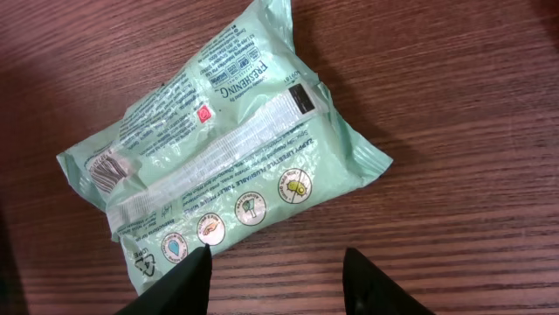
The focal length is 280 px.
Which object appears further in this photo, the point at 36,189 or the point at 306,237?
the point at 36,189

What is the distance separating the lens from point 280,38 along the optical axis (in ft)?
0.349

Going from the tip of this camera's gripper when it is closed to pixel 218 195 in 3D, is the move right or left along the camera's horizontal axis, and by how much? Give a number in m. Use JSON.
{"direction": "left", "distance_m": 0.022}

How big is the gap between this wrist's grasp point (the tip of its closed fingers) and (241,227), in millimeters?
20

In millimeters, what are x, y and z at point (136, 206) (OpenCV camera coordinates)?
(-62, 22, 125)

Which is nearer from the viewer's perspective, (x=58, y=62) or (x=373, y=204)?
(x=373, y=204)

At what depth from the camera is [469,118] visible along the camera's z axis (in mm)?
107

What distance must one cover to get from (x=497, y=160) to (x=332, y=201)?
0.211 ft

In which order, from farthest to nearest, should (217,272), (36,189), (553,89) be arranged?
1. (36,189)
2. (217,272)
3. (553,89)

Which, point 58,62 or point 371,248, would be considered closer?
point 371,248

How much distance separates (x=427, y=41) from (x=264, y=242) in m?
0.110

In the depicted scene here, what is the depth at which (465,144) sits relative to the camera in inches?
4.25

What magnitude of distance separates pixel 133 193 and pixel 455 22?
0.147m

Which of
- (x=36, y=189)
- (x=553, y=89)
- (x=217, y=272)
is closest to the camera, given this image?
(x=553, y=89)

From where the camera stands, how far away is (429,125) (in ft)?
0.363

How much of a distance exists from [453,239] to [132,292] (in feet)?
0.545

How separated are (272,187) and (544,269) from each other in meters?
0.106

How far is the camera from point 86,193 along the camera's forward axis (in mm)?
136

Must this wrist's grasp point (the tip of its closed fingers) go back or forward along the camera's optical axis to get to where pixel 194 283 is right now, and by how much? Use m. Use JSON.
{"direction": "back", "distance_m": 0.018}

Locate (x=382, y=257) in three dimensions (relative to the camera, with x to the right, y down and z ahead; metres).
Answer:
(0.045, 0.043, 0.121)

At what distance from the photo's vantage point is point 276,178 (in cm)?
10.3

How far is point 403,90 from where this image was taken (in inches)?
4.40

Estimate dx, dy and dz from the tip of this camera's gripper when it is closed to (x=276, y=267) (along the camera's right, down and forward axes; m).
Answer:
(0.000, 0.018, 0.039)

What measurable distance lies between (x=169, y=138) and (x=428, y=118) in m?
0.102

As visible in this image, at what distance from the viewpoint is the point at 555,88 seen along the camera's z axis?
0.099m

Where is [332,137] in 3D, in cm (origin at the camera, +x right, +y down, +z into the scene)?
(1.9, -0.6, 9.7)

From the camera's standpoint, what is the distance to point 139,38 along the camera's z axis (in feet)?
0.464
